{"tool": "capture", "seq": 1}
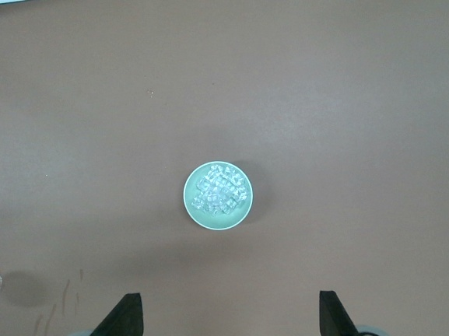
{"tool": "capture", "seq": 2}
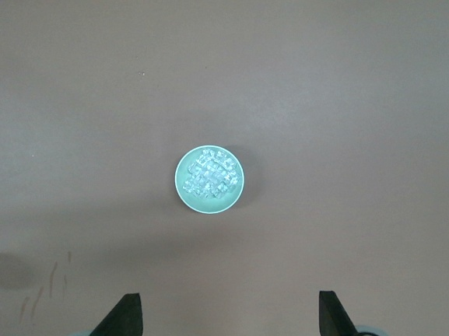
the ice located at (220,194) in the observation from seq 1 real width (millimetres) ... 105
